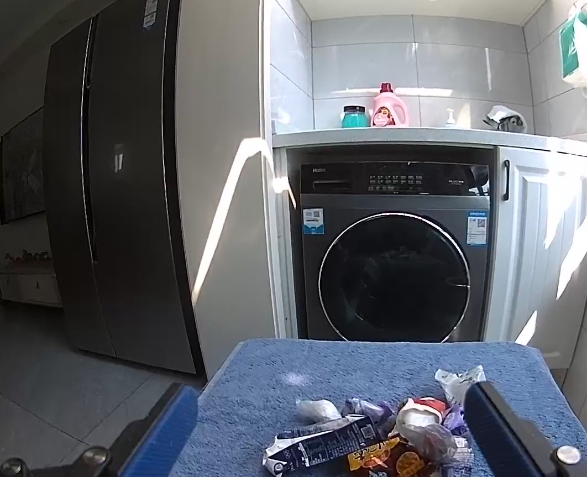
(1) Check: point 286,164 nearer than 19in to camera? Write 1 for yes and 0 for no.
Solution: 0
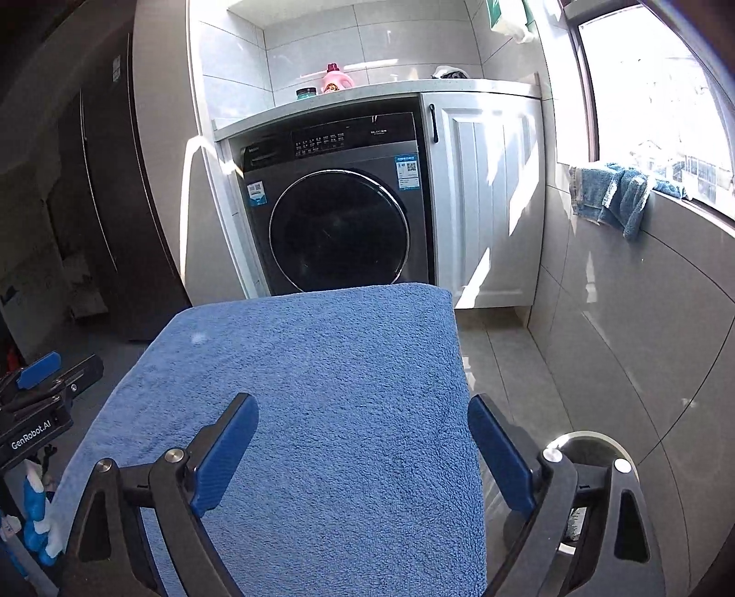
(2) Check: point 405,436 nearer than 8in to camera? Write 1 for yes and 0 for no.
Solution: 0
